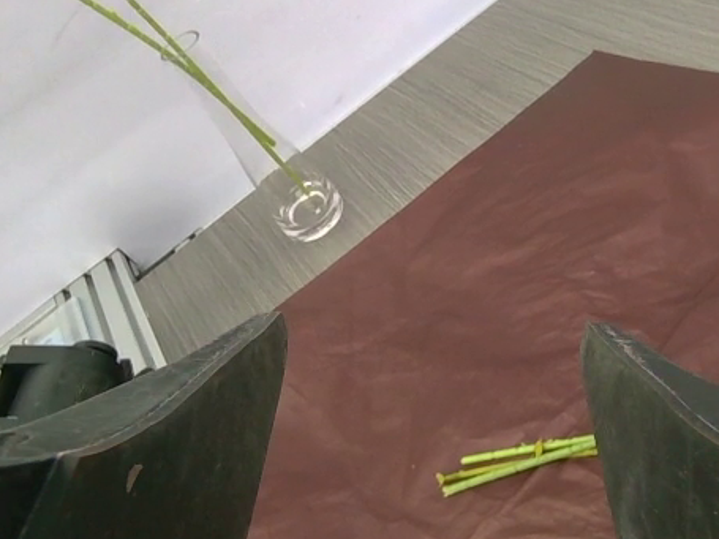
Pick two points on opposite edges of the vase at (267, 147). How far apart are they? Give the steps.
Real span ≈ 21.5 cm
Edges: (190, 32), (325, 234)
Span in pixels = √((325 - 190)² + (234 - 32)²) = 243 px
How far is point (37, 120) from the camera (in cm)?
61.1
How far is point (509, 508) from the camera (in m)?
0.387
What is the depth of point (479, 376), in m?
0.450
